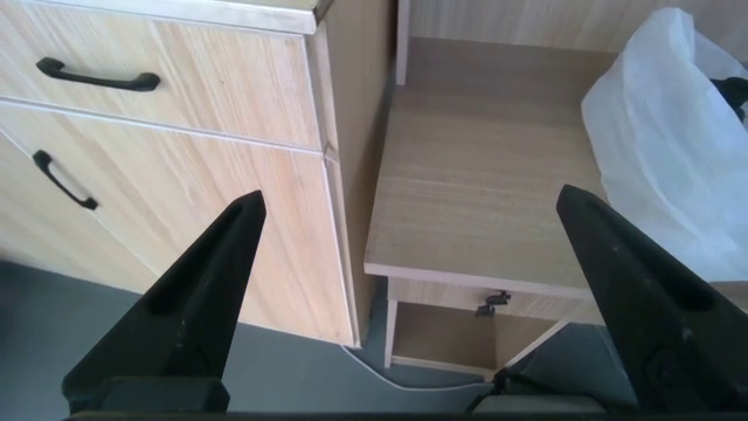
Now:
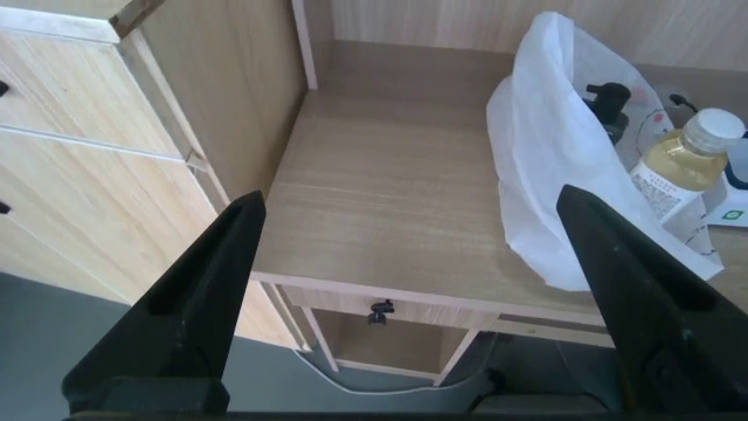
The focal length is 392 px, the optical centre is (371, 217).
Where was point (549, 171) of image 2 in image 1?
[678, 166]
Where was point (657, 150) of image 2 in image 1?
out of view
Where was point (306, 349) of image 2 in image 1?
[357, 345]
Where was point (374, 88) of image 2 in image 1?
[460, 84]
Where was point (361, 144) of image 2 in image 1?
[459, 139]
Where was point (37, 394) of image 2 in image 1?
hidden
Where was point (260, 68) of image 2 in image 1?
[371, 63]
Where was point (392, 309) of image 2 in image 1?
[505, 301]
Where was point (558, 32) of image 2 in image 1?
[682, 28]
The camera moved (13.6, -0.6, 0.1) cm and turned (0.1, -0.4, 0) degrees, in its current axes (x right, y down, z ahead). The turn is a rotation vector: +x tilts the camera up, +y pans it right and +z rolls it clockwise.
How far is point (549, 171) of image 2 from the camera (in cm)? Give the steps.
In image 1: (678, 166)
Lens distortion: small
With the camera's turn undone = (678, 166) rotated by (-0.1, 0.4, 0) degrees = (682, 166)
Disparity in x = 682 − 549 = 133 px
Pixels from centre = 682 − 371 = 311 px
Depth = (focal length × move right − pixels from centre × move ahead) ÷ disparity = (392 × 13.6 − 311 × 0.1) ÷ 133 = (5331.2 − 31.1) ÷ 133 = 5300.1 ÷ 133 = 39.9 cm
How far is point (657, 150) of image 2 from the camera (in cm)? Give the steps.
In image 1: out of view, so can't triangulate
Depth ≈ 35.4 cm
